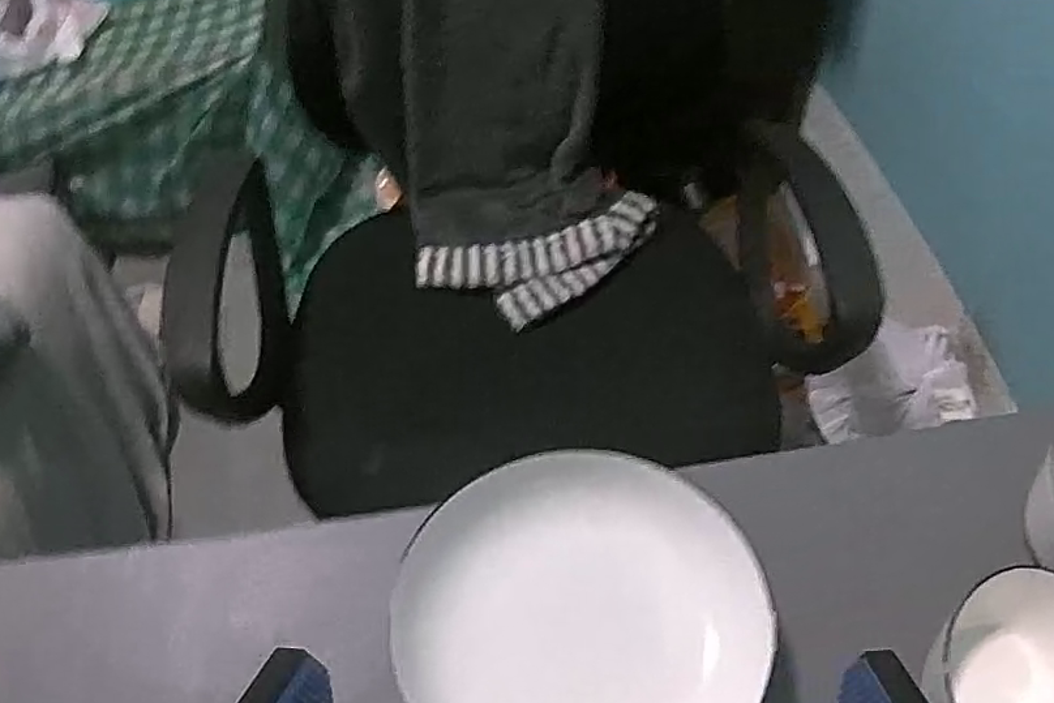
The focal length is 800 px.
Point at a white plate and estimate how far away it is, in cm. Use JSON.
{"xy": [579, 633], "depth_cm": 39.1}
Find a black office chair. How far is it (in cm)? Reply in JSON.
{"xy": [532, 350], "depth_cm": 77.6}
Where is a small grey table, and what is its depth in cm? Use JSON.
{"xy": [196, 650], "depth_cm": 38.4}
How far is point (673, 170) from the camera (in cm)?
89.6
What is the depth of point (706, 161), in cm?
89.1
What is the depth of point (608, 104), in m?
0.806
